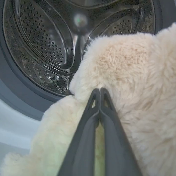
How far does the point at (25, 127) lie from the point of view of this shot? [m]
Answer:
0.287
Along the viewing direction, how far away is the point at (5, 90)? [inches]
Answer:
8.6
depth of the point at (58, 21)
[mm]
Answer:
494
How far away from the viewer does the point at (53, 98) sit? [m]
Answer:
0.324
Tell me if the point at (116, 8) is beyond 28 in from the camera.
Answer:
no
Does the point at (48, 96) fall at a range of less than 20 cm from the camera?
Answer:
no
